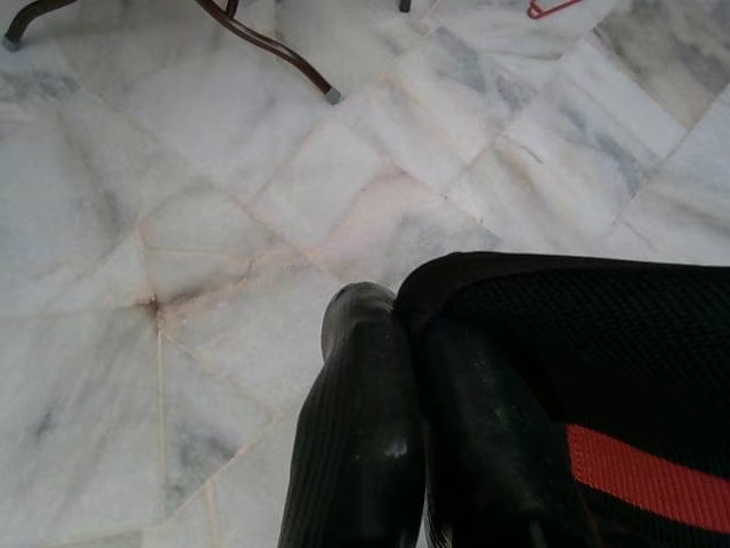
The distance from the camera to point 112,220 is seventy-five centimetres.
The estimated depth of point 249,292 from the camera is seventy-three centimetres.
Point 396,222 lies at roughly eighty centimetres from the camera.
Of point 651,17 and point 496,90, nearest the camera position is point 496,90.
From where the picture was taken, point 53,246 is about seventy-two centimetres away.
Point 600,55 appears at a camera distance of one hundred one centimetres.
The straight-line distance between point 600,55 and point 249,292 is ninety-one centimetres.
